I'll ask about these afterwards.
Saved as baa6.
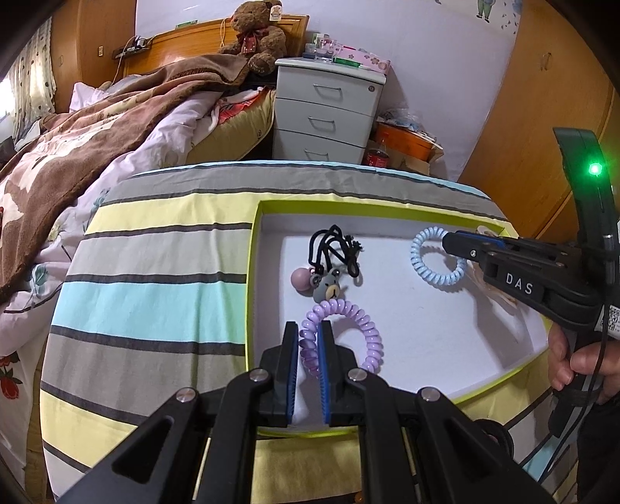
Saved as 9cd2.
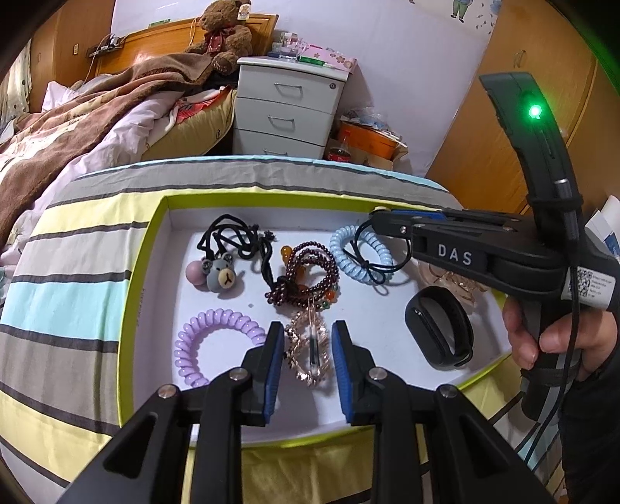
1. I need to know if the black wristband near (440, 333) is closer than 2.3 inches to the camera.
Nope.
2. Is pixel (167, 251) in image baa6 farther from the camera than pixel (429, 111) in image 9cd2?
Nope.
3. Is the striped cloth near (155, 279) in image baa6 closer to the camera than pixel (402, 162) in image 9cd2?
Yep.
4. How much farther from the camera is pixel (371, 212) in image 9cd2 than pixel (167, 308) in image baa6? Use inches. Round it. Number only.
2
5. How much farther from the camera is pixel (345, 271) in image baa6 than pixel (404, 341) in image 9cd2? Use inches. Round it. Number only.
1
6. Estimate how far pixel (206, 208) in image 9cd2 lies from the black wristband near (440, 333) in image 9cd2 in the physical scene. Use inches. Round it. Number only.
7
